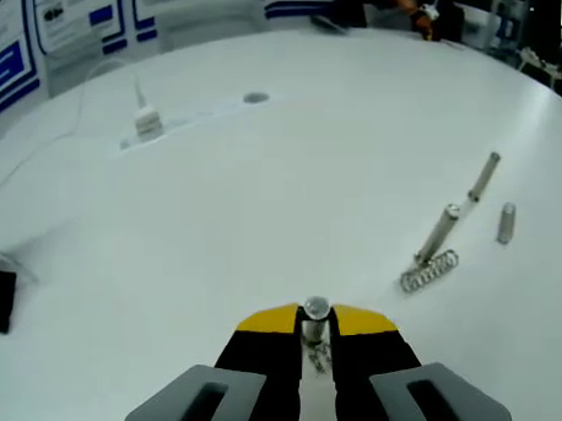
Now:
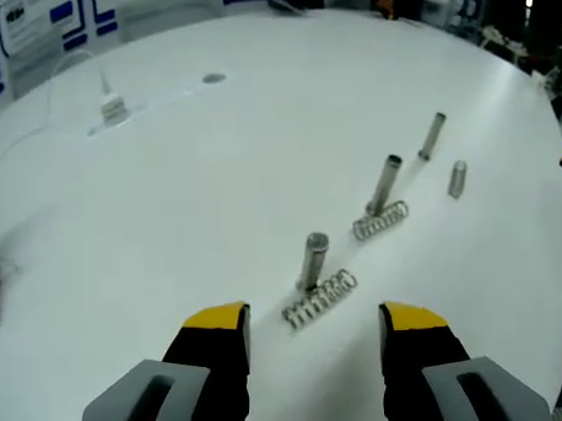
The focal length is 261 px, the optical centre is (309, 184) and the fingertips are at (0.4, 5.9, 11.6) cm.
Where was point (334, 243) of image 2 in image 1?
[379, 294]
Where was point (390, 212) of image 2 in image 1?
[439, 262]
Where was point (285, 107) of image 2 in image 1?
[330, 134]
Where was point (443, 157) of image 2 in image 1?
[492, 198]
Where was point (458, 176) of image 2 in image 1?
[507, 220]
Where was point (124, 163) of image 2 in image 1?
[156, 184]
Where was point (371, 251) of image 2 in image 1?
[416, 302]
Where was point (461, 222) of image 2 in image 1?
[507, 270]
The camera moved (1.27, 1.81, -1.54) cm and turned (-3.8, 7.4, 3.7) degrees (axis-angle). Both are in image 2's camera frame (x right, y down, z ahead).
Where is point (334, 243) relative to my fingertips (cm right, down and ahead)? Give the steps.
In image 1: (379, 294)
Lens distortion: too large to triangulate
Depth ~ 19.4 cm
Right of the camera = (x - centre x) * depth / focal length = (334 - 309) * 19.4 / 261 = 1.9 cm
Down from the camera = (y - centre y) * depth / focal length = (243 - 184) * 19.4 / 261 = 4.4 cm
Offset = (right, down, depth) - fingertips = (1.9, 4.4, 19.4) - (0.4, 5.9, 11.6) = (1.5, -1.5, 7.8) cm
Would closing now pinch that exact spot? no
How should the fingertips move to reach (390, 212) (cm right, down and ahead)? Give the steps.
In image 1: (439, 262)
Lens distortion: too large to triangulate
Depth ~ 21.2 cm
Right of the camera ~ 6.8 cm
Down from the camera ~ 2.4 cm
Offset = (right, down, depth) - fingertips = (6.8, 2.4, 21.2) - (0.4, 5.9, 11.6) = (6.4, -3.5, 9.6) cm
Would closing now pinch that exact spot? no
